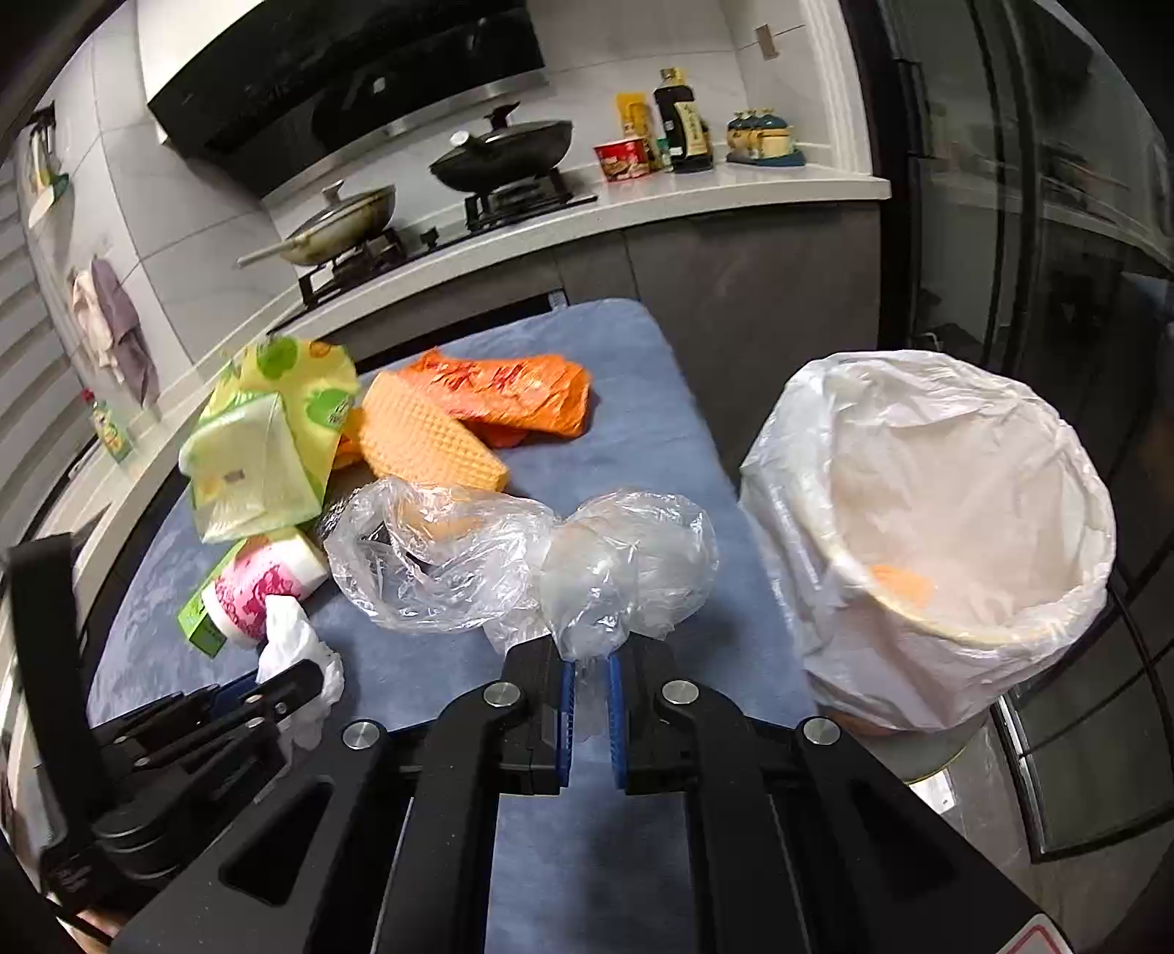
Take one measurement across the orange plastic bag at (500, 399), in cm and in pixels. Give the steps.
Actual size ≈ 10.9 cm
Edges: (426, 395), (586, 404)
Size in pixels = √((586 − 426)² + (404 − 395)²) = 160 px
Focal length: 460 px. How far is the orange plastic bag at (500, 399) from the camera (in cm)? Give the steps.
Distance from the camera = focal length × actual size ÷ size in pixels = 460 × 10.9 ÷ 160 = 31.3 cm
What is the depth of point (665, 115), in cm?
71.9
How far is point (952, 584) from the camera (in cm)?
33.0
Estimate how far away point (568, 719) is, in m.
0.076
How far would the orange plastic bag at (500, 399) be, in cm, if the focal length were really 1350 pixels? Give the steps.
Distance from the camera = focal length × actual size ÷ size in pixels = 1350 × 10.9 ÷ 160 = 92.0 cm
